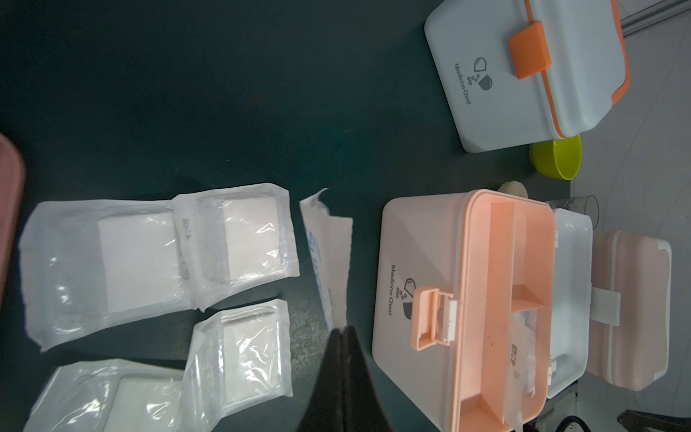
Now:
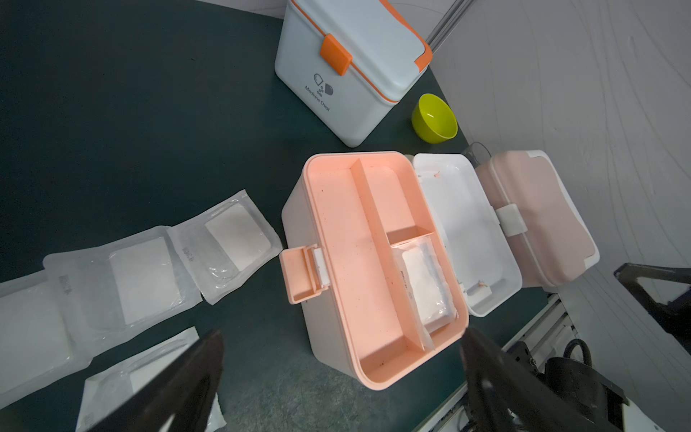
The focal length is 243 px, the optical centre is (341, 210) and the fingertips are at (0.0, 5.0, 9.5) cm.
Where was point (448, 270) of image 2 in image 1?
[546, 347]
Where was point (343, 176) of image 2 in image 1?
[487, 213]
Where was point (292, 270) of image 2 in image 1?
[422, 313]
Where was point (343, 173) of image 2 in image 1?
[485, 208]
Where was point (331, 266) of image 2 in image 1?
[461, 324]
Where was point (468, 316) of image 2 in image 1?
[545, 399]
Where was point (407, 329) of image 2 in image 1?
[489, 392]
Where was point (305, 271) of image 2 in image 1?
[428, 314]
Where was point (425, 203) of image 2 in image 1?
[551, 272]
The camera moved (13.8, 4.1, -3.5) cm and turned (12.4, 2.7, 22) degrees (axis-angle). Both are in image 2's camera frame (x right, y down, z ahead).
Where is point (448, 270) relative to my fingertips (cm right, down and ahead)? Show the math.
Match in image 1: (546, 347)
Lens distortion: small
Without the rotation = (546, 347) rotated by (-12.4, -2.7, -22) degrees = (598, 319)
Disparity in x = 598 - 448 = 150 px
Pixels from centre = 598 - 341 = 257 px
Depth = (focal length × move right - pixels from centre × move ahead) / disparity = (243 × 13.8 - 257 × (-3.5)) / 150 = (3353.4 - (-899.5)) / 150 = 4252.9 / 150 = 28.4 cm
Right of the camera ≈ 12.5 cm
Down from the camera ≈ 6.6 cm
From the fingertips = (right, down, depth) - fingertips = (12.5, 6.6, 28.4) - (0.0, 5.0, 9.5) = (12.5, 1.6, 18.9) cm
Is that point where the fingertips would close? no
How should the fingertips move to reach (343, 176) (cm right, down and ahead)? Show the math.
Match in image 1: (487, 213)
Lens distortion: small
Without the rotation = (487, 213) rotated by (-12.4, -2.7, -22) degrees = (473, 212)
Disparity in x = 473 - 343 = 130 px
Pixels from centre = 473 - 341 = 132 px
Depth = (focal length × move right - pixels from centre × move ahead) / disparity = (243 × 13.8 - 132 × (-3.5)) / 130 = (3353.4 - (-462)) / 130 = 3815.4 / 130 = 29.3 cm
Right of the camera ≈ 0.3 cm
Down from the camera ≈ -3.8 cm
From the fingertips = (right, down, depth) - fingertips = (0.3, -3.8, 29.3) - (0.0, 5.0, 9.5) = (0.3, -8.8, 19.8) cm
Is that point where the fingertips would close? no
